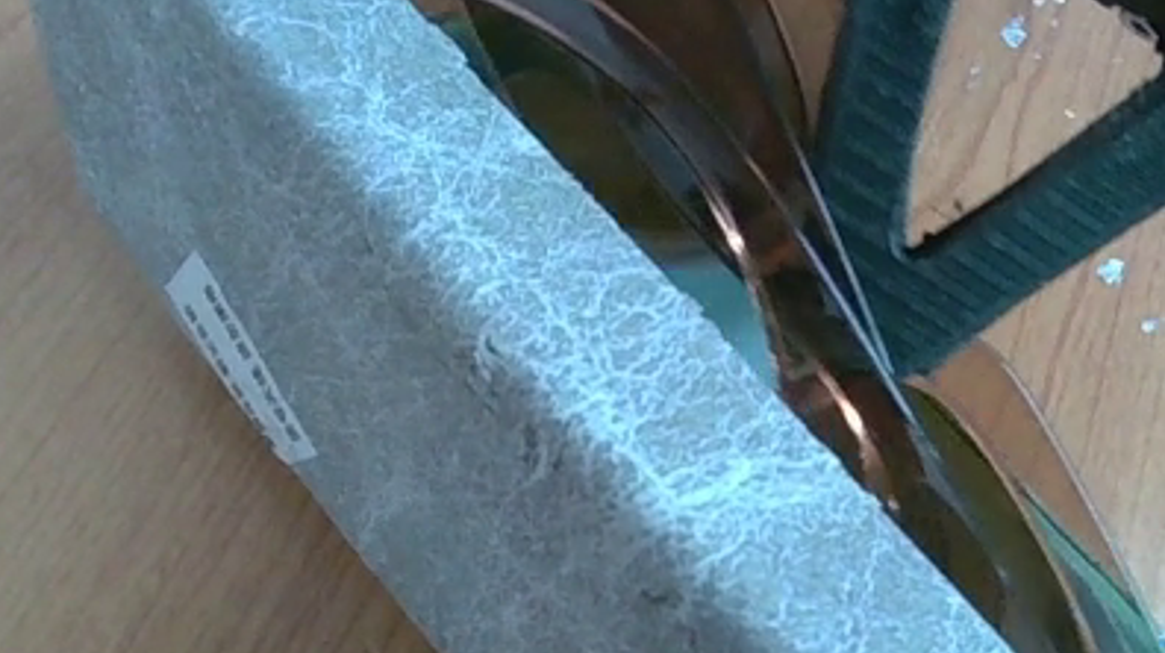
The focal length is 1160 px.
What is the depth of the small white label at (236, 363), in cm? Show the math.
True size ≈ 2.7 cm
Edge pixels: (178, 267), (296, 464)
Size in the image = √((296 − 178)² + (464 − 267)²) = 230 px
Distance = focal length × true size / size in the image = 1160 × 2.7 / 230 = 13.6 cm
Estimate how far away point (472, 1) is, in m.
0.116
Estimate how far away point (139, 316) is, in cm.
17.1
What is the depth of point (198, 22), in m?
0.095
